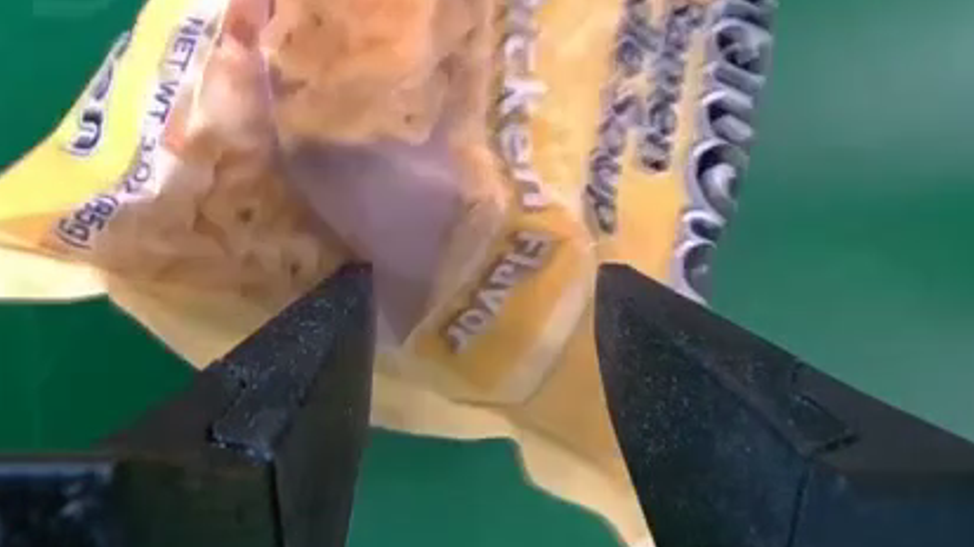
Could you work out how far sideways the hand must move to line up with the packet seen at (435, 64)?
8 mm left

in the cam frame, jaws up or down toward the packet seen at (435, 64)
up

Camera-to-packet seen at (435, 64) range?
around 102 mm

